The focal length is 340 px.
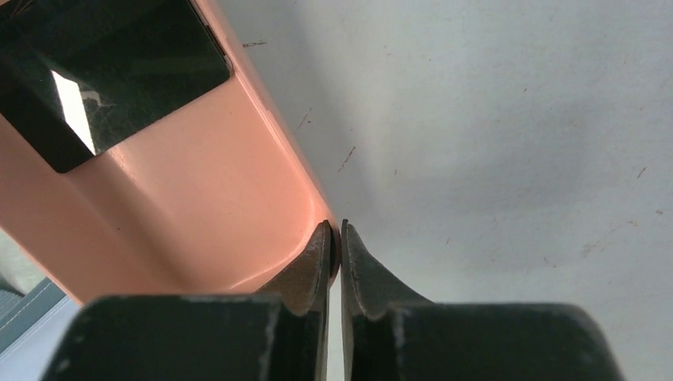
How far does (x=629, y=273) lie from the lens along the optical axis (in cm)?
23.3

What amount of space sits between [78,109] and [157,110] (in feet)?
0.10

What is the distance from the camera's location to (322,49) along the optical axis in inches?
5.96

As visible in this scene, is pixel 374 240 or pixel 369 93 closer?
pixel 369 93

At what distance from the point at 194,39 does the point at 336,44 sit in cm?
5.9

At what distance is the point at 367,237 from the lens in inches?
7.45

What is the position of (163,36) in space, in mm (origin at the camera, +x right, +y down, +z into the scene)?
(-69, -60, 132)

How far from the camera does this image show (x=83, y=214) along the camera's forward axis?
0.487ft

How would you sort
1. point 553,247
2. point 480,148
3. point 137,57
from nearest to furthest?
point 137,57 → point 480,148 → point 553,247

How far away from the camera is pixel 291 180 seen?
0.16m

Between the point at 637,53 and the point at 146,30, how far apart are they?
0.769 ft

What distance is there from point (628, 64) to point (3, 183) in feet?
0.96

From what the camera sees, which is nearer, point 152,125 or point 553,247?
point 152,125

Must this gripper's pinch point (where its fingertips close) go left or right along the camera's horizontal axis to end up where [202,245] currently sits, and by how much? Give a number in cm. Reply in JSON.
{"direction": "left", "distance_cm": 6.6}

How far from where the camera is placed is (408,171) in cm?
17.9

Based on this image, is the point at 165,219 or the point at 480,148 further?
the point at 480,148

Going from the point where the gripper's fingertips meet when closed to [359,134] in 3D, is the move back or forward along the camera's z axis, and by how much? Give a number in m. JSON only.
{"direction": "forward", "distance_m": 0.018}

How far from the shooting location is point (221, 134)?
5.92 inches

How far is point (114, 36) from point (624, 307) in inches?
13.58

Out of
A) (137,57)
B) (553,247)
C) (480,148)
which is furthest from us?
(553,247)

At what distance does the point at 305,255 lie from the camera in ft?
0.34

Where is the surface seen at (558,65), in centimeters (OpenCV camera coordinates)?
(11.1, -6.4, 17.2)

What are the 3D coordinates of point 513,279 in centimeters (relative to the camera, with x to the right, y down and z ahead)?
(11.1, 5.7, 21.8)

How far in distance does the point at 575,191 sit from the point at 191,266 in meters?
0.22

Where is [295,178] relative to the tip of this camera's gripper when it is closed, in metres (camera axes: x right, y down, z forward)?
(-0.019, -0.023, 0.014)

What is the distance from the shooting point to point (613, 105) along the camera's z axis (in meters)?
0.18

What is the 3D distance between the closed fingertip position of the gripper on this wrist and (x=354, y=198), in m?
0.03
